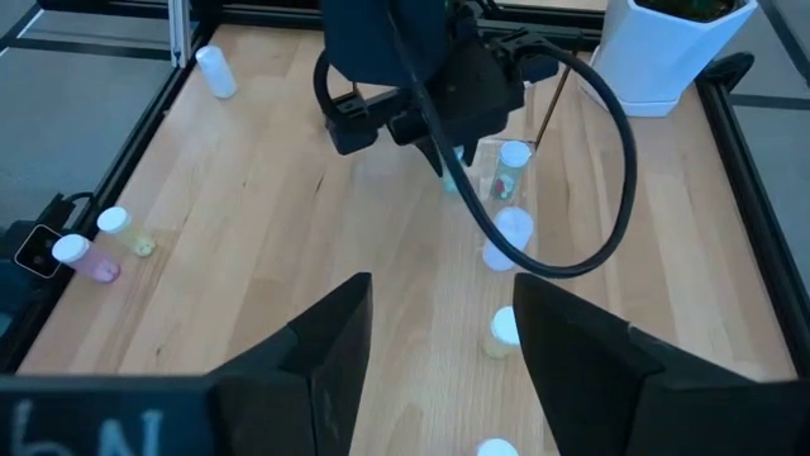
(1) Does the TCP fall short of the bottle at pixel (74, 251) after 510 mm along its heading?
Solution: nope
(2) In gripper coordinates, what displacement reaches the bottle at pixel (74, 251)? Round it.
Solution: left 0.31 m, down 0.10 m, forward 0.24 m
